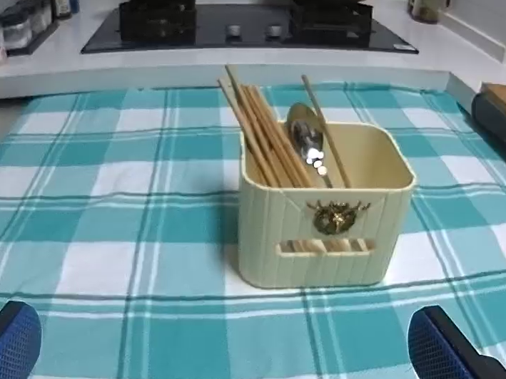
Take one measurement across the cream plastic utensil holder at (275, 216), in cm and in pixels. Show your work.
Real size ≈ 15.5 cm
Edge pixels: (239, 205), (408, 205)
Size in the image = 408 - 239 = 169 px
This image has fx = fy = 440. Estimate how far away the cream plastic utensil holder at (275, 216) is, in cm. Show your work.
Distance from the camera = focal length × real size / size in the image = 440 × 15.5 / 169 = 40.4 cm
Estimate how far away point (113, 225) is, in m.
0.51
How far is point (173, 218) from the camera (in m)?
0.52
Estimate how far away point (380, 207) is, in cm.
37.3
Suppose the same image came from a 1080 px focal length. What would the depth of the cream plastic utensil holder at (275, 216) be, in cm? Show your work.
Distance from the camera = focal length × real size / size in the image = 1080 × 15.5 / 169 = 99.1 cm
